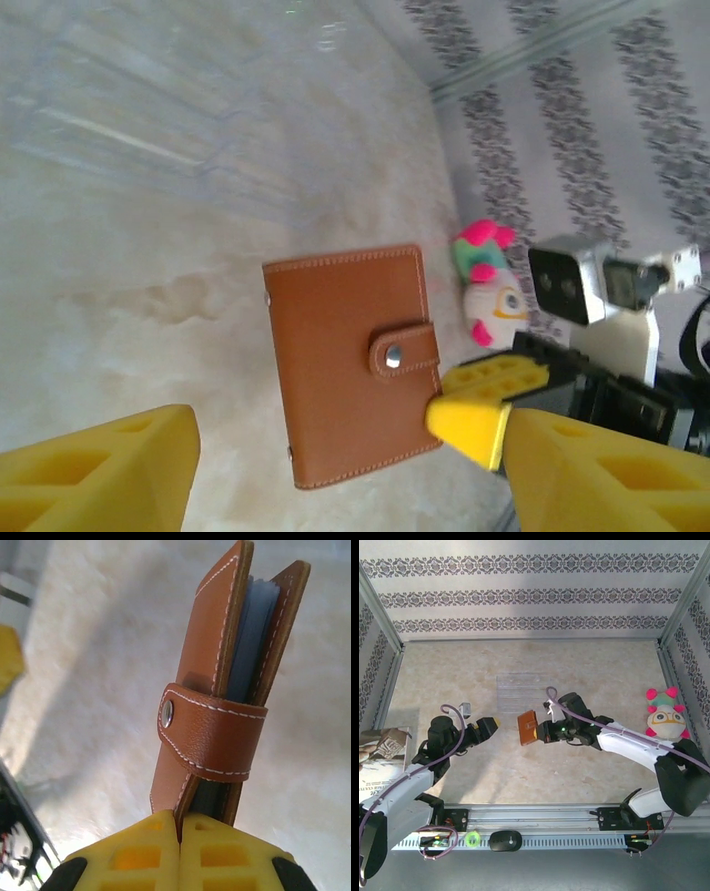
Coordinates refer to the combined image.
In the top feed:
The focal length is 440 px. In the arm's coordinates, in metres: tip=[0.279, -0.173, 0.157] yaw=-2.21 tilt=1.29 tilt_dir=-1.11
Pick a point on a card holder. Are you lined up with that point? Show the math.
Card holder: at (353, 359)
Spot straight below the gripper: (22, 471)
Error right in the image ~ 0.080 m
Error up in the image ~ 0.052 m
Image right, in the arm's axes = (cos(yaw), sin(yaw)) = (cos(-2.21), sin(-2.21)) = (-0.597, -0.803)
Image up, in the arm's axes = (-sin(yaw), cos(yaw)) = (0.803, -0.597)
Move = error right * image right + error up * image up = 0.080 * (-0.597, -0.803) + 0.052 * (0.803, -0.597) = (-0.006, -0.095) m
New position = tip + move = (0.279, -0.173) + (-0.006, -0.095) = (0.273, -0.268) m
Length of the move = sqrt((-0.006)**2 + (-0.095)**2) = 0.095 m
Lined up (within 0.02 m)? 0.095 >= 0.02, so no
